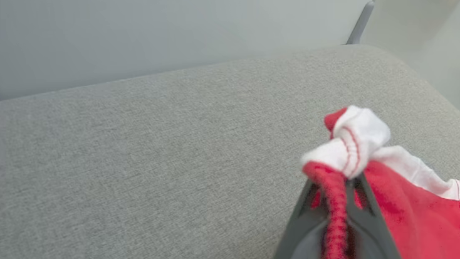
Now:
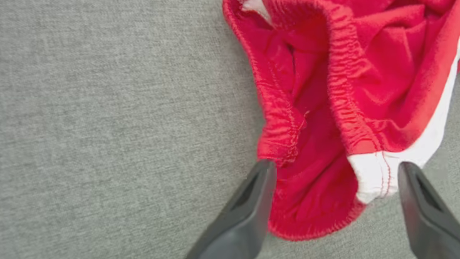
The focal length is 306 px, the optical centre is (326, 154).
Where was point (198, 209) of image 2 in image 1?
out of view
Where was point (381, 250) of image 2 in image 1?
out of view
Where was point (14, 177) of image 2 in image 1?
out of view
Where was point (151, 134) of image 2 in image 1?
out of view
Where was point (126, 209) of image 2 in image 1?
out of view
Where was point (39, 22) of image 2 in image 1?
out of view
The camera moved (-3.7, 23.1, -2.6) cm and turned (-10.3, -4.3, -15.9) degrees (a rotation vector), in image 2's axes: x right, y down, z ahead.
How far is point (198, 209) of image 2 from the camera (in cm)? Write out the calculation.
Same point in image 1: out of view, so can't triangulate
Depth by eye ≈ 14.3 cm
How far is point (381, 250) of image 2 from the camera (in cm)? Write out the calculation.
Same point in image 1: out of view, so can't triangulate
Depth by eye ≈ 19.6 cm
